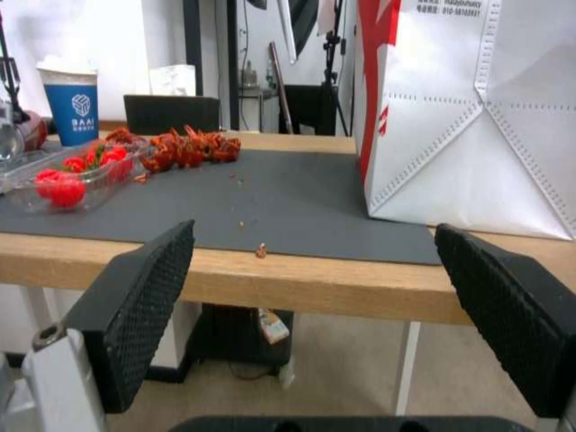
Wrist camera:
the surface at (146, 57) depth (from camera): 0.857 m
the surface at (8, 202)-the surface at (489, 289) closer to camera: The surface at (489, 289)
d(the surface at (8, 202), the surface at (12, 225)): 0.071 m
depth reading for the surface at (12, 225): 0.298 m
